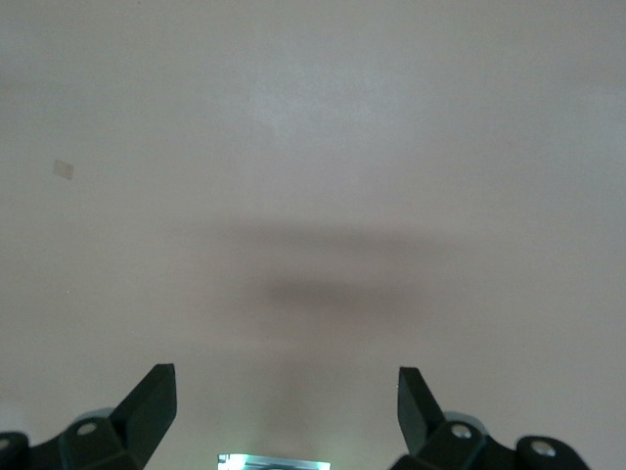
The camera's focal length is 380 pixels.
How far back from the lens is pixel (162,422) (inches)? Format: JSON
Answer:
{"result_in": 5.4}
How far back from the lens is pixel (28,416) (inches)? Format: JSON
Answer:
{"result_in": 25.8}
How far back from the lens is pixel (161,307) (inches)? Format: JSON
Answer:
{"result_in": 23.9}
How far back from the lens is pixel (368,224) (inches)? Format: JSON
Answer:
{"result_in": 22.5}
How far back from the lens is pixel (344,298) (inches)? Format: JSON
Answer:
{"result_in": 23.5}
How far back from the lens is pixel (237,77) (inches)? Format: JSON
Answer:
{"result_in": 20.9}
